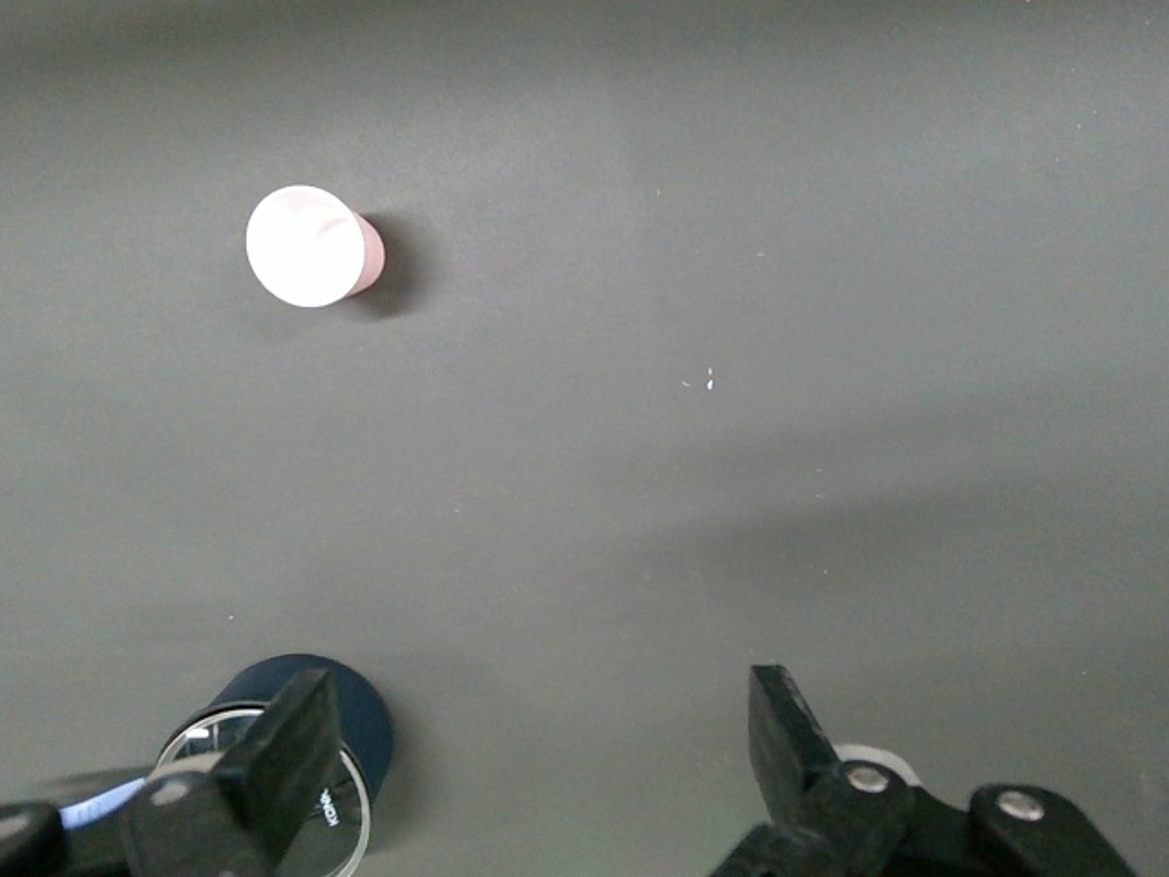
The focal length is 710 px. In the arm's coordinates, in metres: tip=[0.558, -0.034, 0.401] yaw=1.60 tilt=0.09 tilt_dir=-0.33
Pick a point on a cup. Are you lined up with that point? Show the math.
Cup: pixel (315, 254)
Spot straight below the gripper: (594, 437)
Error right in the picture ≈ -0.183 m
Error up in the picture ≈ 0.138 m
Picture right, in the arm's axes = (cos(yaw), sin(yaw)) = (cos(1.60), sin(1.60)) = (-0.029, 1.000)
Picture up, in the arm's axes = (-sin(yaw), cos(yaw)) = (-1.000, -0.029)
Move = error right · picture right + error up · picture up = -0.183 · (-0.029, 1.000) + 0.138 · (-1.000, -0.029) = (-0.133, -0.187) m
Goal = tip + move = (0.558, -0.034) + (-0.133, -0.187) = (0.425, -0.221) m
Length of the move = √((-0.133)² + (-0.187)²) = 0.229 m
Lined up (within 0.02 m)? 0.229 ≥ 0.02, so no
